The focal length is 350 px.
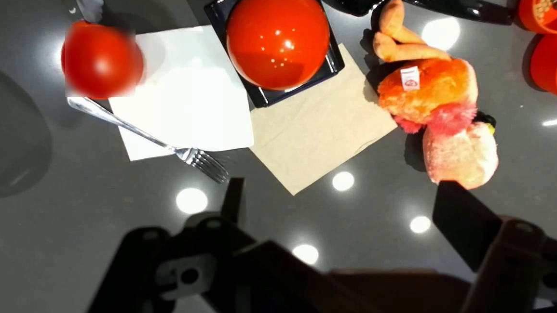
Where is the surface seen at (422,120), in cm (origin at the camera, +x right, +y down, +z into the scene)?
(15.5, -3.9, 38.2)

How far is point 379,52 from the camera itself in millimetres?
372

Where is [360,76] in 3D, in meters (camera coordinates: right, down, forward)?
(0.095, -0.093, 0.411)

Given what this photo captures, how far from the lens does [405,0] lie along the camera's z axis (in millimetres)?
363

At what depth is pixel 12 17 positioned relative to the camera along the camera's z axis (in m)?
0.372

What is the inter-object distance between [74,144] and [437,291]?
1.521 ft

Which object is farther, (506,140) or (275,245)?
(506,140)

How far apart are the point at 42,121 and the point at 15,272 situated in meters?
0.273

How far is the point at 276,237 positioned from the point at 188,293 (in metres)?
0.414

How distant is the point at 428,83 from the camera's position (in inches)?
14.06

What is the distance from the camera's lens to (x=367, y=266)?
0.552 m

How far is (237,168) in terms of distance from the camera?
466 millimetres

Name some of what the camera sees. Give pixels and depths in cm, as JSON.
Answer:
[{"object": "fork", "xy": [149, 136], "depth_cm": 43.7}, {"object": "plush toy", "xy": [429, 95], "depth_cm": 35.9}]

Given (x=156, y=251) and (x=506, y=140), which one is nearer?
(x=156, y=251)

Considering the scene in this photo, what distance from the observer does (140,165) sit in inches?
18.11

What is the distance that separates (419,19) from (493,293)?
375 mm

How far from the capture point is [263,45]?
0.286 meters

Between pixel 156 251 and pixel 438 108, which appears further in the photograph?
pixel 438 108
